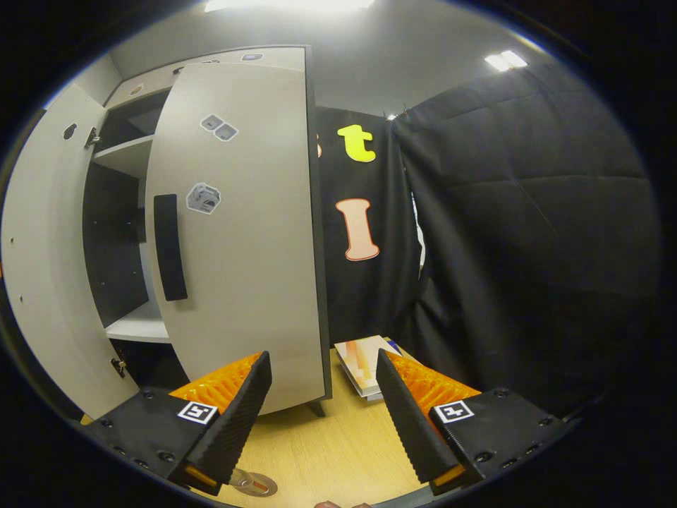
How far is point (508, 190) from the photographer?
0.583 m

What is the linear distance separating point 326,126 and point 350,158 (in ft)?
0.808

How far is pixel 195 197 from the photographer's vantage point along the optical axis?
0.866 ft

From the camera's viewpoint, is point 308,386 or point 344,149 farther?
point 344,149

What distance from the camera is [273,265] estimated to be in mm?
336

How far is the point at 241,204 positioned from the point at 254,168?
2.67 inches

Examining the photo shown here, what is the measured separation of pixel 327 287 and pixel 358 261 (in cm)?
19.6

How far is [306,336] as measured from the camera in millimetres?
378

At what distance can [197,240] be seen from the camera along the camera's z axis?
10.79 inches

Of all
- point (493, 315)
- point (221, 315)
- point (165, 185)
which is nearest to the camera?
point (165, 185)

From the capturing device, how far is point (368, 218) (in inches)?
40.83

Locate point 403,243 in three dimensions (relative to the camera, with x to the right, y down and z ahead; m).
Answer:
(0.324, -0.059, 1.088)

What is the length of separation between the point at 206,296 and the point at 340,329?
0.787 meters

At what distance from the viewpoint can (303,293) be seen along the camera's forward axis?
1.199ft

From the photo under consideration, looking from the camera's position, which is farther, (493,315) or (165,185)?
(493,315)

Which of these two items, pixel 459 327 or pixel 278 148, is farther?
pixel 459 327

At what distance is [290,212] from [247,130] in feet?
0.567

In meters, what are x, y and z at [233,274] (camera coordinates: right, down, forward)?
(-0.157, 0.035, 0.307)

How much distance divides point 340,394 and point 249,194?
2.207 ft

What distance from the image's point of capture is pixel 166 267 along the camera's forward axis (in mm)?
235

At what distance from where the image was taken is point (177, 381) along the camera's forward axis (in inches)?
18.46

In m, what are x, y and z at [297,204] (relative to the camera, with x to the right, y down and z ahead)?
(-0.065, -0.089, 0.344)

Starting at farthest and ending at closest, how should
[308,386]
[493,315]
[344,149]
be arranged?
[344,149] → [493,315] → [308,386]
